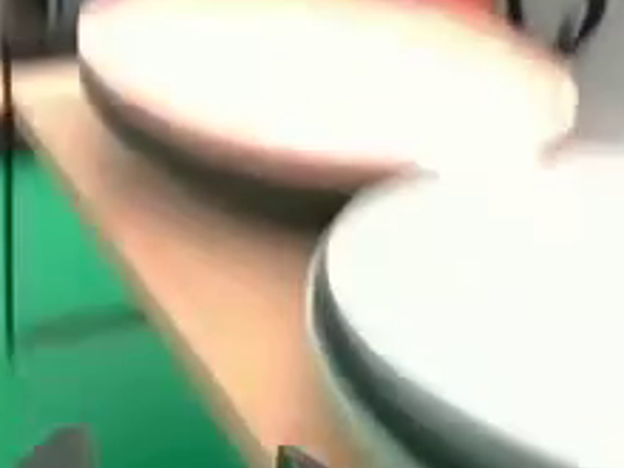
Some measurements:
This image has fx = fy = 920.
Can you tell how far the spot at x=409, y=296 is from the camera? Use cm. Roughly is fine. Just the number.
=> 22
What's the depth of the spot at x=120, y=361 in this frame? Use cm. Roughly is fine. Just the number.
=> 48
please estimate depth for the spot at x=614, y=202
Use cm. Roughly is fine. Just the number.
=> 29
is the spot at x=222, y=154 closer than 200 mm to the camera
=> No
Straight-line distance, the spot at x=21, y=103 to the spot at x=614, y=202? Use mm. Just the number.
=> 250
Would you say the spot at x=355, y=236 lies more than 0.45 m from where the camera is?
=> No
